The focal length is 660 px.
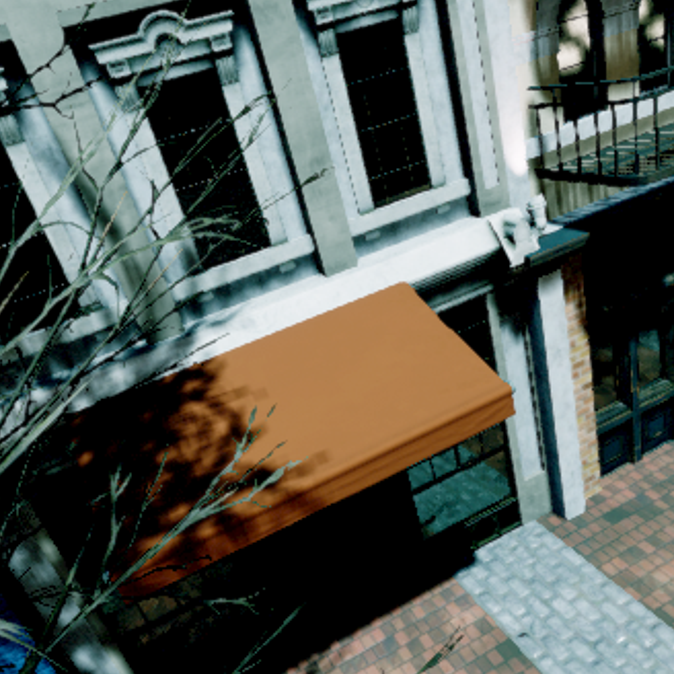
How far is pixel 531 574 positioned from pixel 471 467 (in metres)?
1.33

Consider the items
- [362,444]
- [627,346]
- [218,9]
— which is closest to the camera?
[362,444]

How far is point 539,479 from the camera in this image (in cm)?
752

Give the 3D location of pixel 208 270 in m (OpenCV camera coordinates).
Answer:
(-1.05, -0.52, 5.60)

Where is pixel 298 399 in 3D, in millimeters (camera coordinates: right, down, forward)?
(-279, 498, 4965)

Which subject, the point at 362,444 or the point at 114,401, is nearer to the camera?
the point at 362,444

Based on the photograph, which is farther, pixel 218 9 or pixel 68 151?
pixel 218 9

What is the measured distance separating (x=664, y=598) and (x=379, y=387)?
3890 mm

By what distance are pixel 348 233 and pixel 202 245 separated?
1233mm

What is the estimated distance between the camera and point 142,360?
5287 mm

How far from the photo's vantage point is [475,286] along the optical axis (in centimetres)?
638

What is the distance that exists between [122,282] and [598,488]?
598 cm

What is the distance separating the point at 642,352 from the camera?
309 inches

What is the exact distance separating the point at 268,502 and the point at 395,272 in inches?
98.8

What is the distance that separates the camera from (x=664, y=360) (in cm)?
797

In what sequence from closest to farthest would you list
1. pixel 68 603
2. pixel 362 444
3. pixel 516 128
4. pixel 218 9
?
pixel 362 444
pixel 218 9
pixel 68 603
pixel 516 128

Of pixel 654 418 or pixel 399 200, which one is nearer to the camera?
pixel 399 200

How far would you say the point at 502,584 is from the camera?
6878 millimetres

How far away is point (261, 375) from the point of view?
5.20 meters

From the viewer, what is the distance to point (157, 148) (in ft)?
17.1

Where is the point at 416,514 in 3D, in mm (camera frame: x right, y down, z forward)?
(867, 1956, 6943)

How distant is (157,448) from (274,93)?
9.30 feet

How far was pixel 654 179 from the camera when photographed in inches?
217
